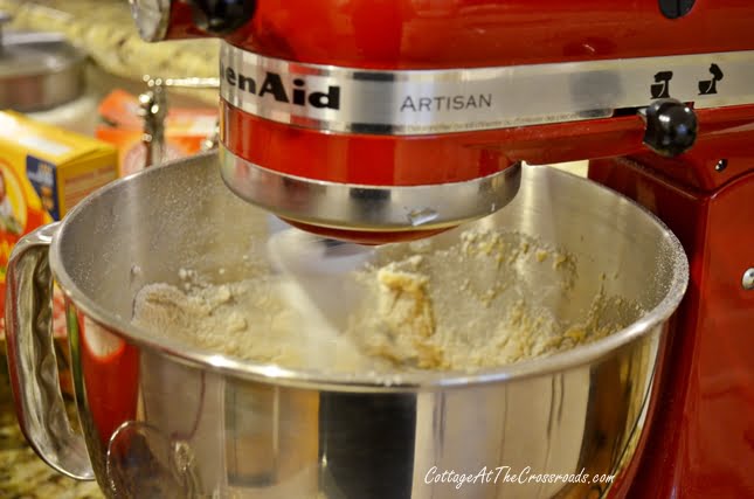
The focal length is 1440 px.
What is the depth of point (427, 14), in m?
0.52
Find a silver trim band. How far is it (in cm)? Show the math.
Position in the image: (367, 198)
Edge pixels: (225, 181), (507, 202)
Apparent size = sqrt((507 - 225)**2 + (202 - 181)**2) = 283 px
Actual size ~ 10.8 cm
Distance from the camera = focal length * actual size / apparent size = 1440 * 10.8 / 283 = 55.0 cm
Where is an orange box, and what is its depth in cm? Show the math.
Position in the image: (132, 130)
Edge pixels: (97, 129), (214, 131)
Apparent size = sqrt((214 - 97)**2 + (131 - 129)**2) = 117 px
Actual size ~ 7.8 cm
Distance from the camera = focal length * actual size / apparent size = 1440 * 7.8 / 117 = 96.0 cm
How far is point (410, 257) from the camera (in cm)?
76.2
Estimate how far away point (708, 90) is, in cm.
58.3
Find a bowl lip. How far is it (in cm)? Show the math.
Position in the image: (372, 381)
Edge pixels: (63, 292), (662, 325)
Apparent size = sqrt((662 - 63)**2 + (325 - 292)**2) = 600 px
Actual size ~ 21.8 cm
Distance from the camera = focal length * actual size / apparent size = 1440 * 21.8 / 600 = 52.3 cm
